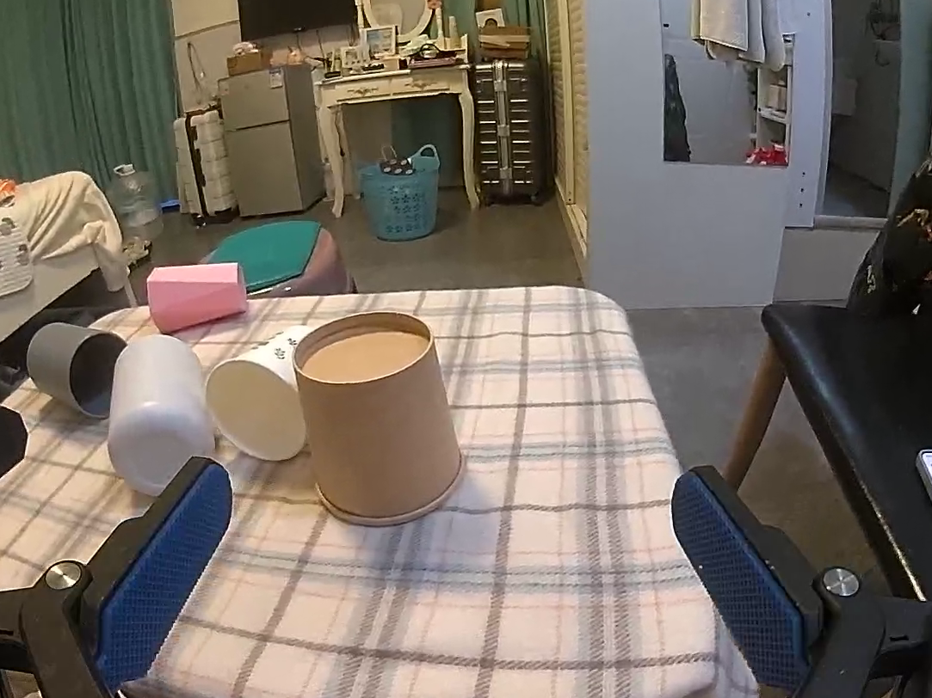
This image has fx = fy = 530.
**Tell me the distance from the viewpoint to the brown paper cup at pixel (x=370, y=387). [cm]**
23.7

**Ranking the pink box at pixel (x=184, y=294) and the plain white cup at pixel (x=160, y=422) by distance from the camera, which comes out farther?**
pink box

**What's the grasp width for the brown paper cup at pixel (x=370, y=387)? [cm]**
7.4

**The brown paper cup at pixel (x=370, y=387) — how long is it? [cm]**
11.8

